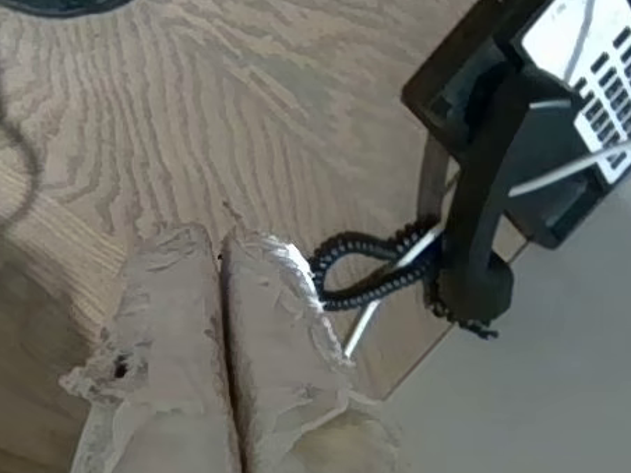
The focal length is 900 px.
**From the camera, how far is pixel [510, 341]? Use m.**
about 0.779 m

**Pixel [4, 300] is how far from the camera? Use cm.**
about 58.2 cm

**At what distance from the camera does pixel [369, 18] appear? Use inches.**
about 25.2 in

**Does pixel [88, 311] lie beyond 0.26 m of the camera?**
yes

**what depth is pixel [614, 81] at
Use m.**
about 0.718 m

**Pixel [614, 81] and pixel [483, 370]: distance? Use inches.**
about 9.6 in

